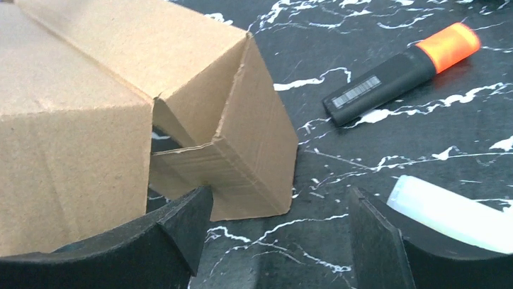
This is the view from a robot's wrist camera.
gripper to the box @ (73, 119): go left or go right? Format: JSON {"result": "left"}
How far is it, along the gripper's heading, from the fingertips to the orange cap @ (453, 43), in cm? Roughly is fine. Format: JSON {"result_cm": 10}
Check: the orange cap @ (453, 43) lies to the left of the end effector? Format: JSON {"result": false}
